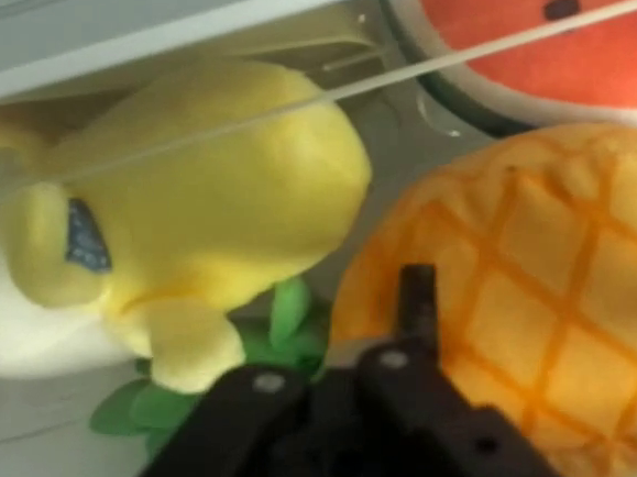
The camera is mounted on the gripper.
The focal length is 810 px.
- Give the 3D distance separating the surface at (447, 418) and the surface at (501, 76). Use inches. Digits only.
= 3.8
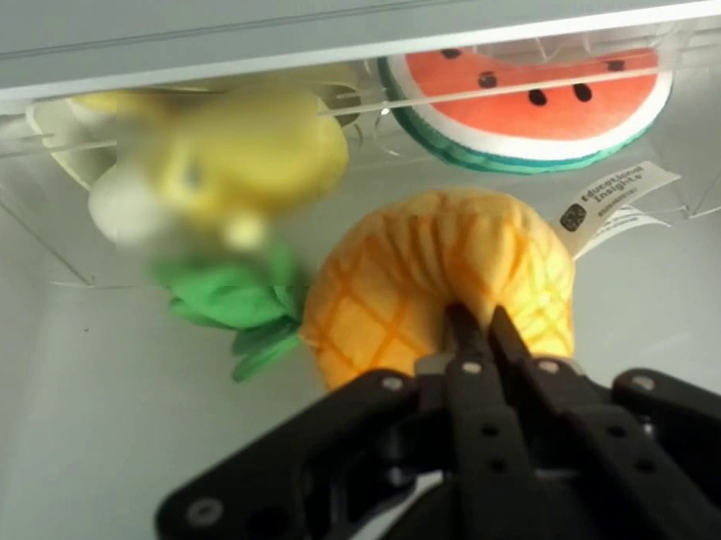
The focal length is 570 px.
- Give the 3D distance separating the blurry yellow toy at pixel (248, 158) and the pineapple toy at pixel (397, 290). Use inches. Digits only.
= 3.7
